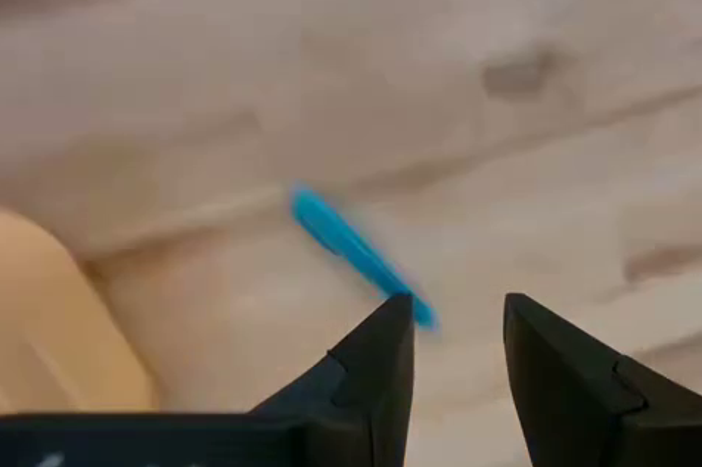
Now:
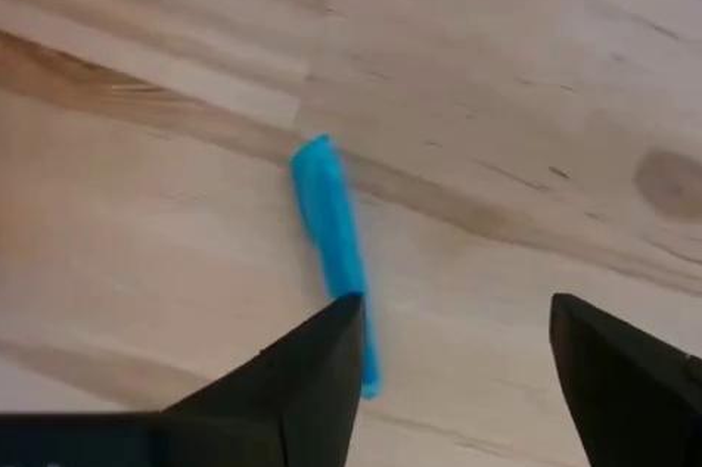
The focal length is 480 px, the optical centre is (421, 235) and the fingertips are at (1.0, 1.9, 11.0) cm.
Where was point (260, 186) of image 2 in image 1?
[290, 245]
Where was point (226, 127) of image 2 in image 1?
[248, 225]
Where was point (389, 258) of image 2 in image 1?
[389, 234]
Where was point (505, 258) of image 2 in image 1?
[453, 188]
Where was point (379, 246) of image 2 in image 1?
[383, 231]
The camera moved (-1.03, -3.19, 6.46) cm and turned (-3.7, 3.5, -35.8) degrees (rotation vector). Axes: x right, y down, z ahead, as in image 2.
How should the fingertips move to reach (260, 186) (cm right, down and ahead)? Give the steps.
Match in image 1: (290, 245)
Lens distortion: small
With the camera's turn undone = (290, 245) rotated by (3.7, -3.5, 35.8) degrees = (288, 126)
Disparity in y = 126 - 186 = -60 px
Pixels from centre = 126 - 235 = -109 px
Depth = (focal length · move down - pixels from centre · move ahead) / disparity = (480 · (-3.19) - (-109) · 6.46) / (-60) = (-1531.2 - (-704.14)) / (-60) = -827.06 / (-60) = 13.8 cm
Right of the camera = (x - centre x) · depth / focal length = (260 - 421) · 13.8 / 480 = -4.6 cm
Down from the camera = (y - centre y) · depth / focal length = (186 - 235) · 13.8 / 480 = -1.4 cm
Offset = (right, down, depth) - fingertips = (-4.6, -1.4, 13.8) - (1.0, 1.9, 11.0) = (-5.6, -3.3, 2.8) cm
Between the fingers? no
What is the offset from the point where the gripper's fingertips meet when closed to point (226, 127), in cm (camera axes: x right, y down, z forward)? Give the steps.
Match in image 1: (248, 225)
Lens distortion: small
With the camera's turn undone = (248, 225) rotated by (3.7, -3.5, 35.8) degrees = (264, 83)
Disparity in y = 83 - 127 = -44 px
Pixels from centre = 83 - 235 = -152 px
Depth = (focal length · move down - pixels from centre · move ahead) / disparity = (480 · (-3.19) - (-152) · 6.46) / (-44) = (-1531.2 - (-981.92)) / (-44) = -549.28 / (-44) = 12.5 cm
Right of the camera = (x - centre x) · depth / focal length = (226 - 421) · 12.5 / 480 = -5.1 cm
Down from the camera = (y - centre y) · depth / focal length = (127 - 235) · 12.5 / 480 = -2.8 cm
Offset = (right, down, depth) - fingertips = (-5.1, -2.8, 12.5) - (1.0, 1.9, 11.0) = (-6.1, -4.7, 1.5) cm
Between the fingers? no
